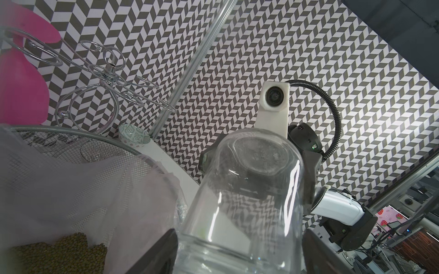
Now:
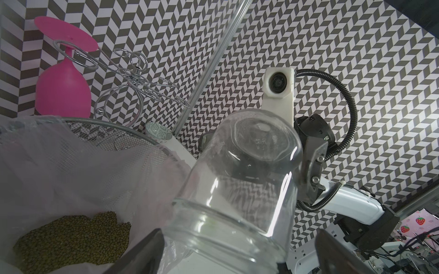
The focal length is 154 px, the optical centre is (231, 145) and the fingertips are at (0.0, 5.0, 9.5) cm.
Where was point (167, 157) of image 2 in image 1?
[151, 169]
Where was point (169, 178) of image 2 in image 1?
[155, 193]
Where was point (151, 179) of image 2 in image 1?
[131, 194]
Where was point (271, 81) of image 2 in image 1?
[267, 95]
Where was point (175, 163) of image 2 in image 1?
[162, 176]
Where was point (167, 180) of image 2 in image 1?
[153, 197]
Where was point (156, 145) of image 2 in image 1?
[137, 155]
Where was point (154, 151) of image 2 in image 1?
[135, 163]
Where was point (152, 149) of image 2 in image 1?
[132, 160]
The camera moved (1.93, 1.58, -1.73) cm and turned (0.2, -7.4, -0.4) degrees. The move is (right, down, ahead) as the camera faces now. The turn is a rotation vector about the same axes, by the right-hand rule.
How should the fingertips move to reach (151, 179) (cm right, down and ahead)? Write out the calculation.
In image 1: (131, 194)
Lens distortion: small, but non-square pixels can throw off triangulation
Estimated depth: about 30.7 cm
Right of the camera: about -16.2 cm
Down from the camera: about 6.4 cm
Offset = (right, down, depth) - fingertips = (-16.2, 6.4, 30.7) - (0.0, 5.0, 9.5) = (-16.2, 1.4, 21.2) cm
Would closing now pinch that exact spot? no
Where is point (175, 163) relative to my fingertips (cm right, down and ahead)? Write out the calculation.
In image 1: (162, 176)
Lens distortion: small, but non-square pixels can throw off triangulation
Estimated depth: about 29.6 cm
Right of the camera: about -10.8 cm
Down from the camera: about 3.2 cm
Offset = (right, down, depth) - fingertips = (-10.8, 3.2, 29.6) - (0.0, 5.0, 9.5) = (-10.8, -1.8, 20.1) cm
Would closing now pinch that exact spot? no
